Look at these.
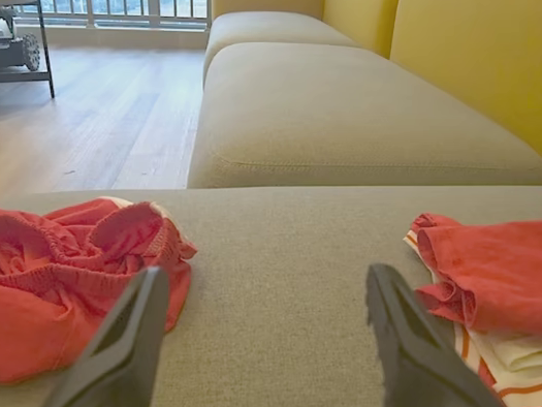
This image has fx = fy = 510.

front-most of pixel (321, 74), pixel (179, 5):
pixel (321, 74)
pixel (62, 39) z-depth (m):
3.79
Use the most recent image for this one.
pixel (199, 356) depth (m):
0.29
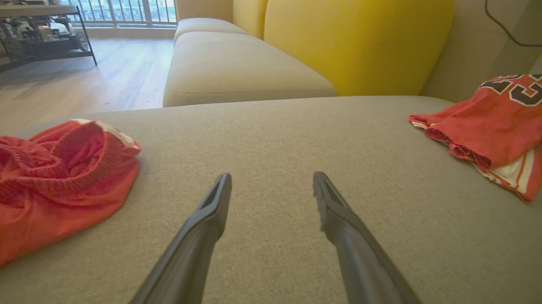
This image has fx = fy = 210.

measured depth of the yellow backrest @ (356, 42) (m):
0.66
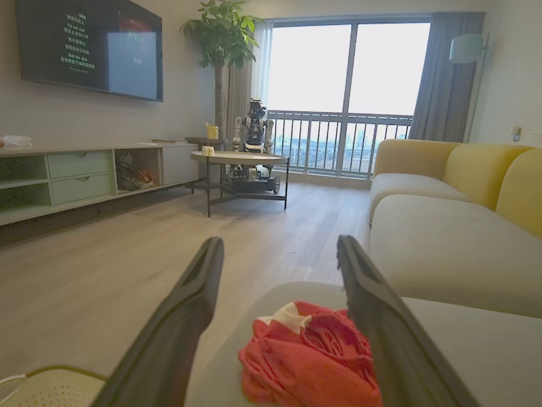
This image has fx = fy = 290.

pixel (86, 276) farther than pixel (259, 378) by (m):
0.98
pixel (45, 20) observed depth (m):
1.76
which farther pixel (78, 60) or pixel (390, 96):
pixel (390, 96)
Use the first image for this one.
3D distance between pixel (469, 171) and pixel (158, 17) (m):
3.67
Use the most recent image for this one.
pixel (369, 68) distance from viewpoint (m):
3.79
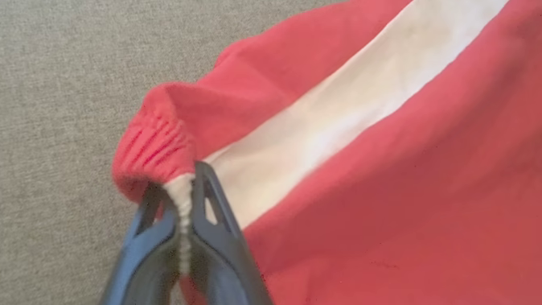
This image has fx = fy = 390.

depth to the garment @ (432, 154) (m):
0.17
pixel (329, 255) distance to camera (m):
0.15
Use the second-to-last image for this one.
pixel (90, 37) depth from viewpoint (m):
2.06
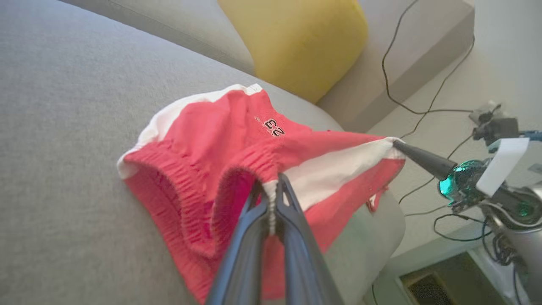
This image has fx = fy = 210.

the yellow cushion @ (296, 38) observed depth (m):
0.66
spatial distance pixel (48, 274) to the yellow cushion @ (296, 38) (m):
0.74
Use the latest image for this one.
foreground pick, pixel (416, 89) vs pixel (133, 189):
pixel (133, 189)
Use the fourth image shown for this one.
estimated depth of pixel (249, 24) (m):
0.22
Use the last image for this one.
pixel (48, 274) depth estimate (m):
0.10
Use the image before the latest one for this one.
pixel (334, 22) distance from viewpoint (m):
0.19
